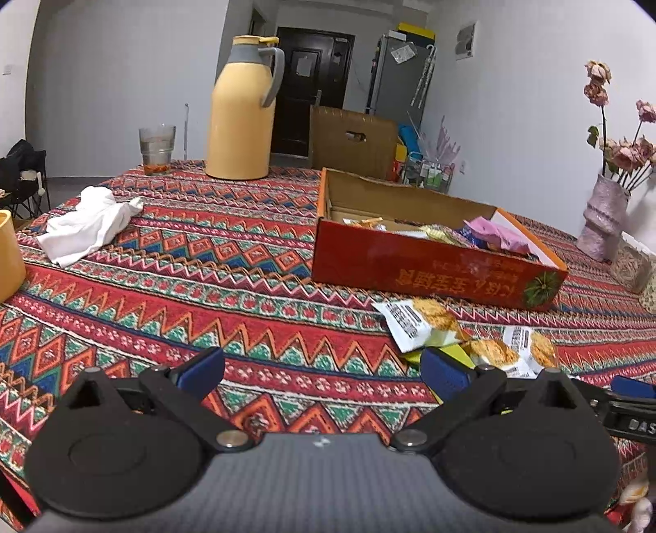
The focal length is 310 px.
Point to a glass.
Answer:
(157, 149)

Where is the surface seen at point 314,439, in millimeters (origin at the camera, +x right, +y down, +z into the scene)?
(-2, 36, 60)

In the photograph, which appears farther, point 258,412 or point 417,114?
point 417,114

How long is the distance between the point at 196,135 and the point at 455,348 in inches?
111.73

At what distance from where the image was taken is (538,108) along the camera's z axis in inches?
39.91

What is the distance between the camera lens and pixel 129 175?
0.554 m

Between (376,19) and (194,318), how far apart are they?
499.7 centimetres

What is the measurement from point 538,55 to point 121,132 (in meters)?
3.359

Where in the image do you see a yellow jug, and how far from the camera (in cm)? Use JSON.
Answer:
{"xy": [242, 110], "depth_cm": 51.2}

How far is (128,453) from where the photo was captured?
46 millimetres

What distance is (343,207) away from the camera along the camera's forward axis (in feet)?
1.623

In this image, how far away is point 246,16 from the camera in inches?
89.47

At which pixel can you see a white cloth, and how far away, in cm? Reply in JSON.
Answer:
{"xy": [88, 223], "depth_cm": 28.7}

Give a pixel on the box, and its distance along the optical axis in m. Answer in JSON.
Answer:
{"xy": [410, 263], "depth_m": 0.294}

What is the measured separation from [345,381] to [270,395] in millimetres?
54

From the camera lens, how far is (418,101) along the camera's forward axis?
2.615 meters

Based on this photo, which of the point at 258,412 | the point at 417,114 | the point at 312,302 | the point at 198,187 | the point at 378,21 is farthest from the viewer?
the point at 378,21

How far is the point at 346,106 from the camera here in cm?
419.5

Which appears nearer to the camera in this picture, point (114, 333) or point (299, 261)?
point (114, 333)

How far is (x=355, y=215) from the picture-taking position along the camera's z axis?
49.4 cm

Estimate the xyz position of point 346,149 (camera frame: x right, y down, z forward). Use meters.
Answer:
(0.092, -0.498, 1.159)
